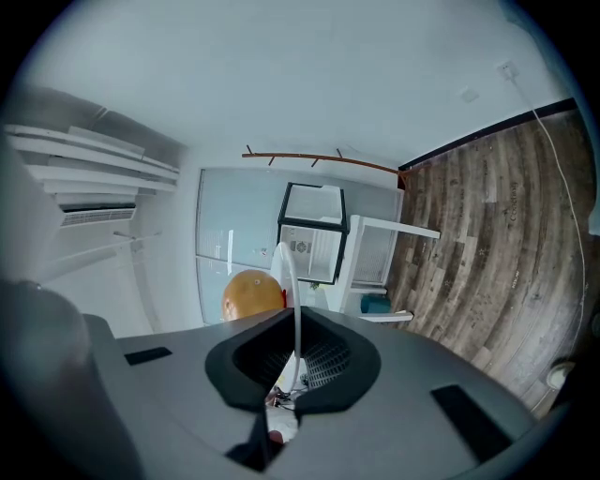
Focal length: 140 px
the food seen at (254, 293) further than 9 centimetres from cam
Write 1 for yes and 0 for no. 1
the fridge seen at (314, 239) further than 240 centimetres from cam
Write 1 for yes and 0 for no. 0
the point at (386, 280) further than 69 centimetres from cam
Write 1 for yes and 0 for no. 1
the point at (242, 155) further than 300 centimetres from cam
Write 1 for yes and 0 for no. 0
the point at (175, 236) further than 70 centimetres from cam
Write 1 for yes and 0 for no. 1
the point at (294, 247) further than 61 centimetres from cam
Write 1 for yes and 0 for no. 1
